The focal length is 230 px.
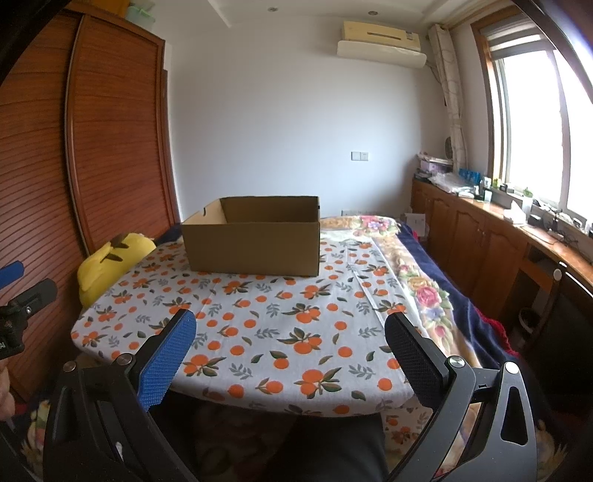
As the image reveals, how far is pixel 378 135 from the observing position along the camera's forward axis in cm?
193.3

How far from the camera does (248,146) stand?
206.6cm

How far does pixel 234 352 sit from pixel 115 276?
0.617 m

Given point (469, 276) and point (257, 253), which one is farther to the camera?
point (469, 276)

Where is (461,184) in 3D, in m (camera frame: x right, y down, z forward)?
(1.391, -0.492, 1.418)

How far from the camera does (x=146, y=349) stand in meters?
0.069

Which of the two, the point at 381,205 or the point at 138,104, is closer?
the point at 138,104

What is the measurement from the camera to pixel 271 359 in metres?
0.293

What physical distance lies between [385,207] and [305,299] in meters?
2.106

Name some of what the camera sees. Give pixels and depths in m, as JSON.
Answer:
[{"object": "floral blanket", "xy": [418, 274], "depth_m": 0.887}]

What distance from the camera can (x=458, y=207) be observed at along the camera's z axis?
52.55 inches

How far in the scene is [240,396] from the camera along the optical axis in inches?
9.30

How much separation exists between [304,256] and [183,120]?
7.552 feet

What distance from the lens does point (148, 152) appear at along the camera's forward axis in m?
1.045

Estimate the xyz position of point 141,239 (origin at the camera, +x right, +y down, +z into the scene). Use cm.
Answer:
(-57.6, -2.2, 75.2)

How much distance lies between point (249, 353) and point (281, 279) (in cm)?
20.1

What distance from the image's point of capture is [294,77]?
1750 mm

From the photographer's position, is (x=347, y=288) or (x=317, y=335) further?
(x=347, y=288)
